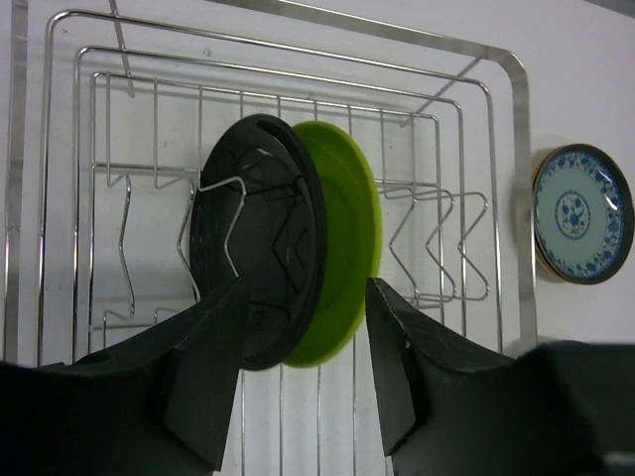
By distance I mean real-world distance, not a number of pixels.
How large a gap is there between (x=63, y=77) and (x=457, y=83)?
34.0 centimetres

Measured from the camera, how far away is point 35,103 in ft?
0.854

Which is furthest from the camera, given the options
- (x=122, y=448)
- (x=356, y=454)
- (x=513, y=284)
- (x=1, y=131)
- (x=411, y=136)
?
(x=513, y=284)

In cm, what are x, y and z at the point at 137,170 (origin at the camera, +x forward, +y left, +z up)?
(27.6, 13.1, 4.9)

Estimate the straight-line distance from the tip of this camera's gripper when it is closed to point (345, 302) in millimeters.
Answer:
50

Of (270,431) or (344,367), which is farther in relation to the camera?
(344,367)

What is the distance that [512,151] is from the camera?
1.316 ft

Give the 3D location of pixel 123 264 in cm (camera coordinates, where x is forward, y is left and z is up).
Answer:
(26.8, 13.6, -1.8)

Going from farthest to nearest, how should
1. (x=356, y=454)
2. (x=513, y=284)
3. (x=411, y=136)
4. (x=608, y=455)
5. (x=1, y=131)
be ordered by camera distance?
(x=513, y=284), (x=411, y=136), (x=356, y=454), (x=1, y=131), (x=608, y=455)

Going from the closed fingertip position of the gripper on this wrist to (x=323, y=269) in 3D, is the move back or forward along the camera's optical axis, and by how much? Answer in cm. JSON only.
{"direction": "forward", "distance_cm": 2.2}

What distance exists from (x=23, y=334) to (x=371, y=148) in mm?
296

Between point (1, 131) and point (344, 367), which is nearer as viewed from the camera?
point (1, 131)

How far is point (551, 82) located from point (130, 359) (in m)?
0.502

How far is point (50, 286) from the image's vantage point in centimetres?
25.5

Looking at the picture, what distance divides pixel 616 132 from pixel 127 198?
537mm

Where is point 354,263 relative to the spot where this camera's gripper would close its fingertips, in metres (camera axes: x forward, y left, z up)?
(0.041, -0.023, 0.004)

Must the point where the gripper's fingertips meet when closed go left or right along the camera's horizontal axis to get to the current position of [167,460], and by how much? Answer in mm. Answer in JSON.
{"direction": "left", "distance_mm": 24}

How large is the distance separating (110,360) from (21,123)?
10.46 inches

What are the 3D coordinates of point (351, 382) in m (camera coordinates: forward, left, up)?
(0.324, -0.028, -0.121)

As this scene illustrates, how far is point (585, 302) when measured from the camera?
423mm

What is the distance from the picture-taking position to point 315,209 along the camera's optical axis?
0.171 metres

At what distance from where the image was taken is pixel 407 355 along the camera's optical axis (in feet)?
0.250

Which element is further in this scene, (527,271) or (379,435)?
(379,435)

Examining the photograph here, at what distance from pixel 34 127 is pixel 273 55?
0.183 meters

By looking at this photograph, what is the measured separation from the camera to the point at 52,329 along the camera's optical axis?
0.254 metres

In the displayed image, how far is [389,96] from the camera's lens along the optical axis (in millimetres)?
354

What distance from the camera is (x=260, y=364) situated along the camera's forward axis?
0.197 meters
